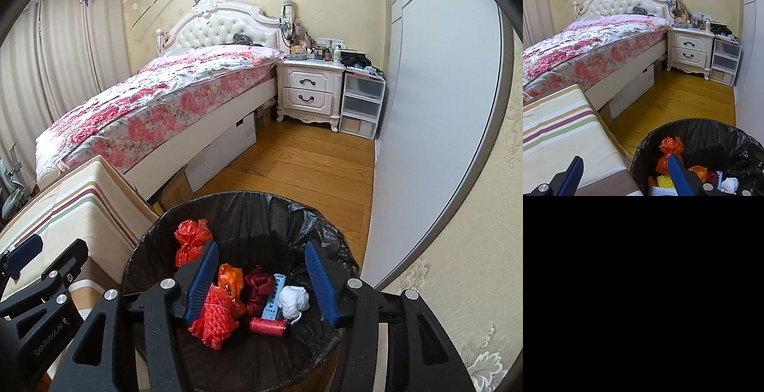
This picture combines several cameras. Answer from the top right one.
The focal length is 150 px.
Prompt: Can you tell me whether the surface at (x=706, y=102) or the striped desk near (x=540, y=133) is closer to the camera?
1. the striped desk near (x=540, y=133)
2. the surface at (x=706, y=102)
Response: 1

Prompt: Measure the straight-line distance from the surface at (x=659, y=64) to the surface at (x=628, y=130).
1. 180.5 cm
2. 333.5 cm
3. 97.7 cm
Response: 3

Prompt: Tell me the distance from the camera to the surface at (x=628, y=130).
1. 72.3 cm
2. 102.0 cm
Response: 2

Prompt: How far away from the viewer does the surface at (x=674, y=107) sit?
1. 82.4 cm
2. 182.5 cm
3. 122.7 cm
4. 55.4 cm
Response: 3

